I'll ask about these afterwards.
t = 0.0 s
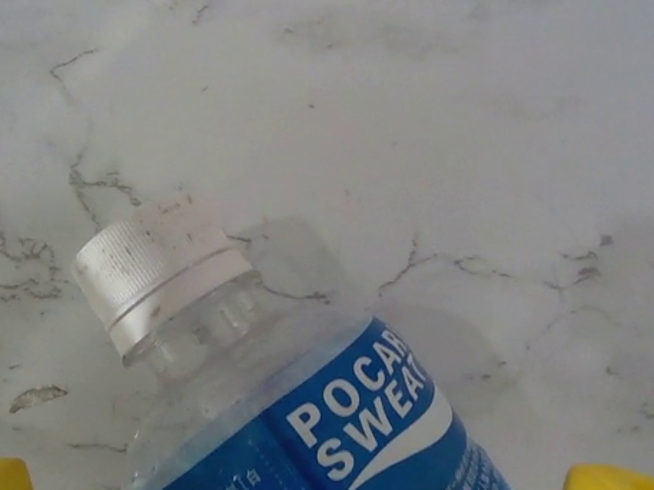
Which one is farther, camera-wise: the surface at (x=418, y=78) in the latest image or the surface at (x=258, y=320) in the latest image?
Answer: the surface at (x=418, y=78) in the latest image
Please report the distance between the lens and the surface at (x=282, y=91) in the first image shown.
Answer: 15.5cm
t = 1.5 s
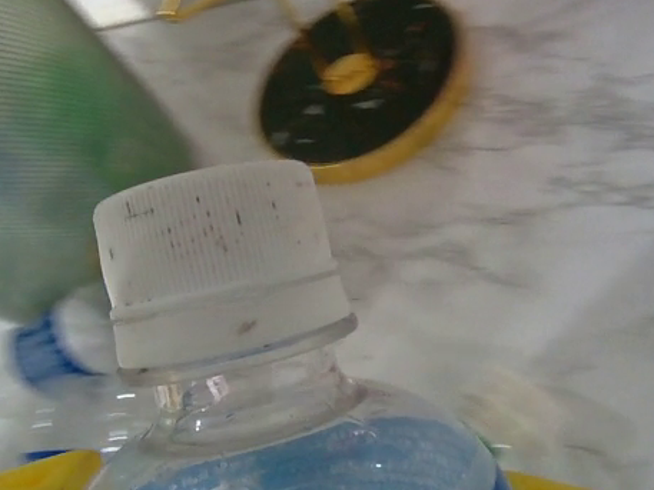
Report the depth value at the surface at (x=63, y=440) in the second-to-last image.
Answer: 13.6cm
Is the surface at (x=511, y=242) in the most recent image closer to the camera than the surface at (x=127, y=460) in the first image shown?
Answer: no
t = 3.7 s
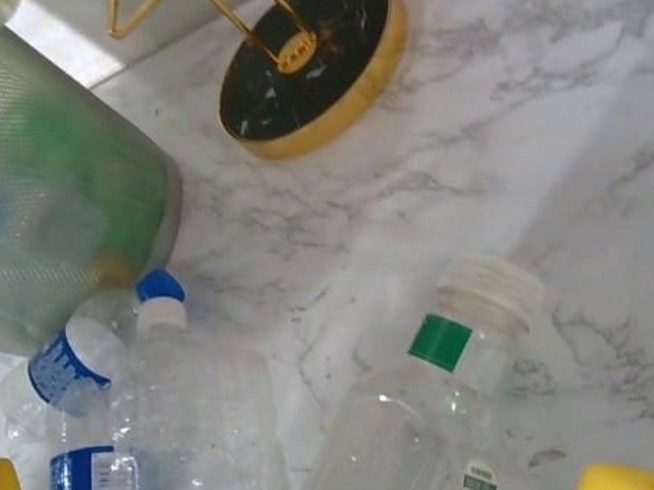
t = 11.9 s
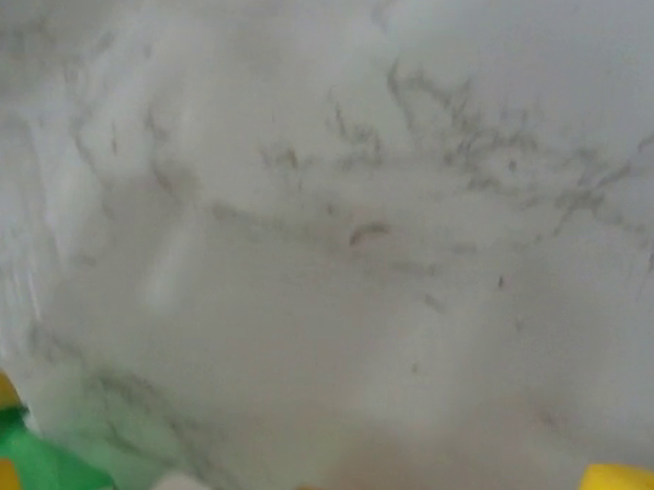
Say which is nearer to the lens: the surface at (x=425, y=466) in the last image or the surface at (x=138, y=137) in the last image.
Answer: the surface at (x=425, y=466) in the last image
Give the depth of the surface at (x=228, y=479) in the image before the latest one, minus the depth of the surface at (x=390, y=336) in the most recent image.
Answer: 11.2cm
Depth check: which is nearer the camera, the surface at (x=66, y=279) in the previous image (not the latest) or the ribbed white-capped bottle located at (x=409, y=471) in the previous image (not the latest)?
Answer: the ribbed white-capped bottle located at (x=409, y=471) in the previous image (not the latest)
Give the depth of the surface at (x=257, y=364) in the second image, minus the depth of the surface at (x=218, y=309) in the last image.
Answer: -14.8cm
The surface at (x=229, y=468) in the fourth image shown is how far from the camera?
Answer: 19.9cm
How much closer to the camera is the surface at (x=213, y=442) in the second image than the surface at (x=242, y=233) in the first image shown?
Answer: 8.7cm
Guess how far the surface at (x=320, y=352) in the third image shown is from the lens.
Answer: 31.1cm
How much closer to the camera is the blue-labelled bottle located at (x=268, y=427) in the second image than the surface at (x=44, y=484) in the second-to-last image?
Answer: 34.1cm
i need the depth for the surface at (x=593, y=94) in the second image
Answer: 33.2cm
